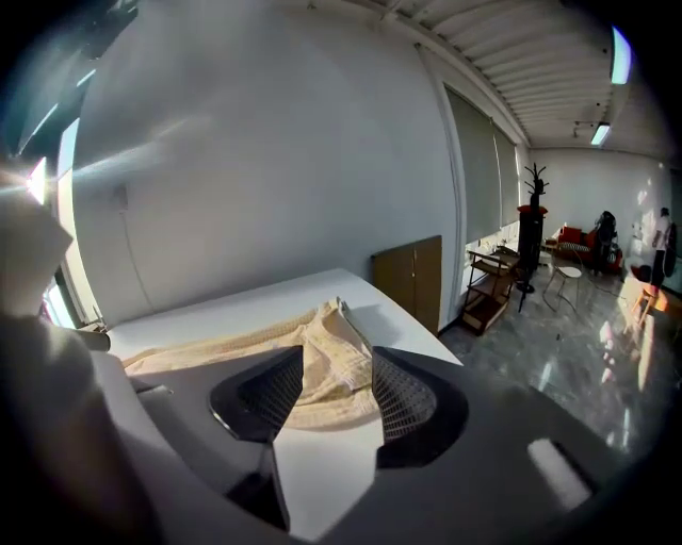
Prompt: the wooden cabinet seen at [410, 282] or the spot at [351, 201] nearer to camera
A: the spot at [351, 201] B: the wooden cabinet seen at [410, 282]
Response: A

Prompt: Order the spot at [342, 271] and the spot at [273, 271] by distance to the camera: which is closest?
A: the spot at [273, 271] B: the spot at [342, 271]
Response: B

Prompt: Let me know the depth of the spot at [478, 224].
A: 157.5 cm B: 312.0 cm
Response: A

